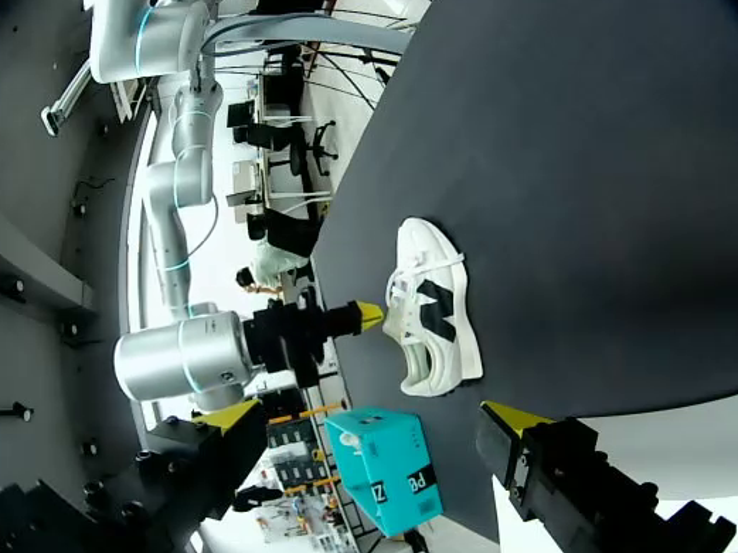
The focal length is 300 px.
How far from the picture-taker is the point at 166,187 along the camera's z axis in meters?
0.562

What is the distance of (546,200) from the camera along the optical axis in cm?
29.5

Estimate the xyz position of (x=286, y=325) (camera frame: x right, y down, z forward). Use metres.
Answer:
(-0.102, 0.060, 0.357)

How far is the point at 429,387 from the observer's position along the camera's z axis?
409 mm

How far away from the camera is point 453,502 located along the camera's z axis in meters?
0.520

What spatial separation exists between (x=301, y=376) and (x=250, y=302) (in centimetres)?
329.7

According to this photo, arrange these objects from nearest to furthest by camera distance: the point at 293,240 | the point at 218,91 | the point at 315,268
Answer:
the point at 218,91 → the point at 315,268 → the point at 293,240

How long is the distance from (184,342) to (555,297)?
1.475ft

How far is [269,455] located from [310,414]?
987 mm

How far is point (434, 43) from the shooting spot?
0.397 m

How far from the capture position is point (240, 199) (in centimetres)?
329.7

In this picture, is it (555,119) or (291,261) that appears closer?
(555,119)

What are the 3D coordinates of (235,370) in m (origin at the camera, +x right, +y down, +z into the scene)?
(-0.163, 0.113, 0.327)

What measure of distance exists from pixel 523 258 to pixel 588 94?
0.723 feet

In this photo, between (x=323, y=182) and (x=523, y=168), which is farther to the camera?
(x=323, y=182)

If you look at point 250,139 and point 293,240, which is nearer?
point 293,240

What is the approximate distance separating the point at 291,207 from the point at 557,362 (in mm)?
3919

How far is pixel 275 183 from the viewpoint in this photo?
404.0 cm

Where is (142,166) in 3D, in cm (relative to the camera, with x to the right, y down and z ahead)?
(-312.6, -157.6, 306.1)

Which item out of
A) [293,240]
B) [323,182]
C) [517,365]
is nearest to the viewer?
[517,365]

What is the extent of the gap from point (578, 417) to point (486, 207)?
11.92 inches

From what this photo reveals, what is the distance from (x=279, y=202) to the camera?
3.858 metres

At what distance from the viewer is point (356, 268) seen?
87.4 cm
